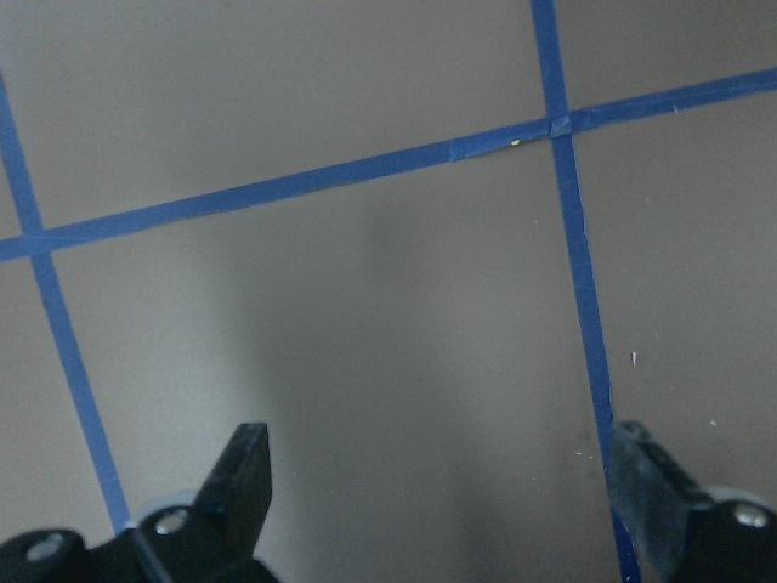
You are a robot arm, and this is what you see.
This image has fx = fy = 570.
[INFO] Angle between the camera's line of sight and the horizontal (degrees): 83 deg
